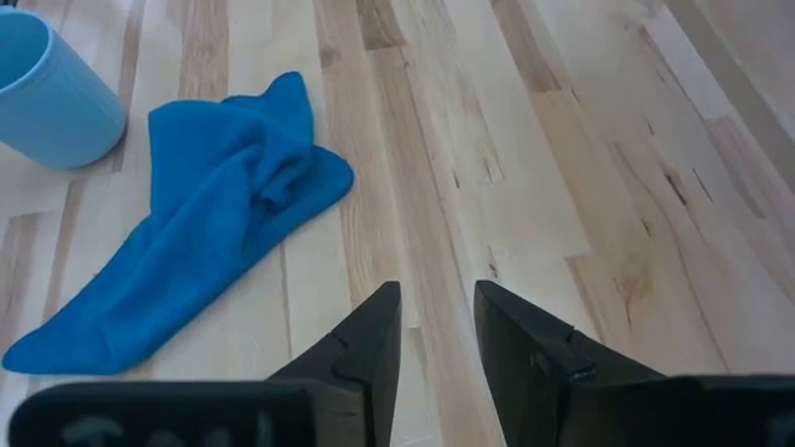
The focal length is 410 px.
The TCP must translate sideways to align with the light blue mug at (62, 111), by 25.7 centimeters to the left.
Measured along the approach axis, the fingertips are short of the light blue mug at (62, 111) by 20.7 centimeters.
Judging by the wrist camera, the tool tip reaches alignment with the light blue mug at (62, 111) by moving up.
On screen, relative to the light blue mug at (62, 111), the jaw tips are lower.
